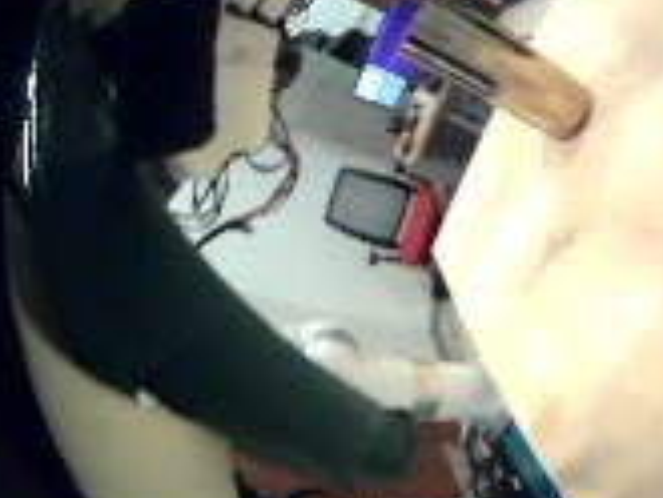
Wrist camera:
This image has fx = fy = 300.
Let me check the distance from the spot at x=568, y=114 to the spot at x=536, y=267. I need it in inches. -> Around 9.0 in, point to point.
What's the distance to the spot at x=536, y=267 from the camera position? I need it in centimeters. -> About 35.3 cm from the camera.
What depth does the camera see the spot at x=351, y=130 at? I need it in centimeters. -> I'd say 248.2 cm.
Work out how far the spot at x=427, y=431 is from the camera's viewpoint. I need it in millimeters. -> 1573 mm, roughly.
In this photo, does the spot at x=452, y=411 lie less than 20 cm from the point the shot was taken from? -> no
